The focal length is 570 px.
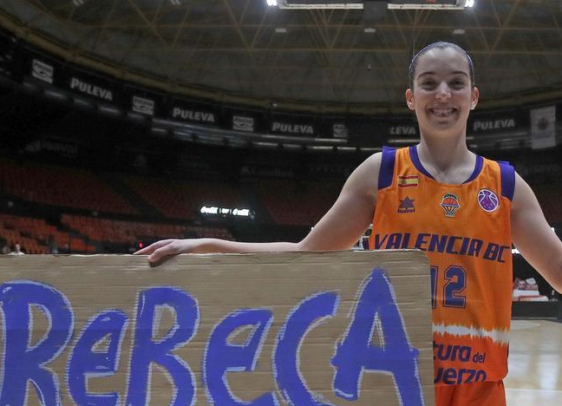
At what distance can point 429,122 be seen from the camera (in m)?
1.38

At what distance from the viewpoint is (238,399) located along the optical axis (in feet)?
3.40

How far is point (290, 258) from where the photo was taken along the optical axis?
3.57ft

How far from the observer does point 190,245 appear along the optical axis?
120 cm

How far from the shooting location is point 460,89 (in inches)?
53.6

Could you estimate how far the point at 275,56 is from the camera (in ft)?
69.9

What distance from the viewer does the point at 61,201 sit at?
822 inches

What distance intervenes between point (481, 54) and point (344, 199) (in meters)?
20.3

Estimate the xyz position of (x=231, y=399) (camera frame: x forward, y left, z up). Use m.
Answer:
(1.04, 0.09, -0.37)

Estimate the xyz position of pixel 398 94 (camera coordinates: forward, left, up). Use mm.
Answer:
(22997, -4682, 4249)

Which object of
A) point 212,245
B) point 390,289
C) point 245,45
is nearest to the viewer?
point 390,289

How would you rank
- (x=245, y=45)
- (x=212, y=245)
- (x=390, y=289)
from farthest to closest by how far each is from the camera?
(x=245, y=45) > (x=212, y=245) > (x=390, y=289)

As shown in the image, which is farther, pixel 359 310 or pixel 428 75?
pixel 428 75

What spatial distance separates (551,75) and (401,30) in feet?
23.3

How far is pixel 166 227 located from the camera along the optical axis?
2261 cm

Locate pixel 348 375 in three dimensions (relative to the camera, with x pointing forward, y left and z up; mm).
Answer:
(1031, -126, -322)

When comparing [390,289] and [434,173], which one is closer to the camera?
[390,289]

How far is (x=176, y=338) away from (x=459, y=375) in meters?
0.63

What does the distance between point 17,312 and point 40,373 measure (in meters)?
0.13

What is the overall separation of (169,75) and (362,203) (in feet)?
70.3

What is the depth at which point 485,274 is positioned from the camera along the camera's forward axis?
4.21ft

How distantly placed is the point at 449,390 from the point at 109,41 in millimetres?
21068

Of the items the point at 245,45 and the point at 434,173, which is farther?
the point at 245,45
